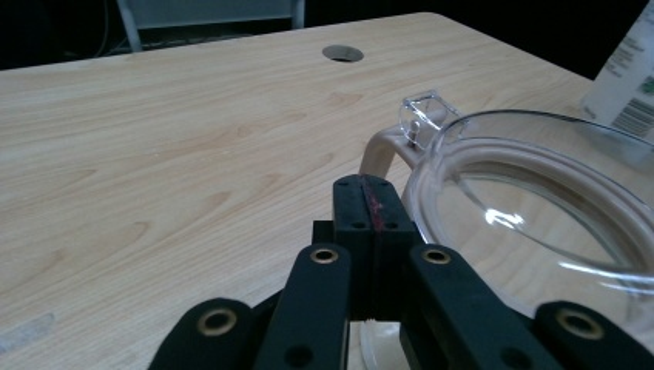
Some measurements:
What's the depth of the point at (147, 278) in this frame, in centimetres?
17.1 cm
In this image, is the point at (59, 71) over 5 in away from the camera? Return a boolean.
true
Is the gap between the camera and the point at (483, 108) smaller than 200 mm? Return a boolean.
false
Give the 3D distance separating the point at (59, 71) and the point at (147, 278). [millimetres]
254 mm
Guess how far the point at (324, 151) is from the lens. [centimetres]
25.9 cm
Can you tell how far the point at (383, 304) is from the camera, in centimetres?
8.2 cm
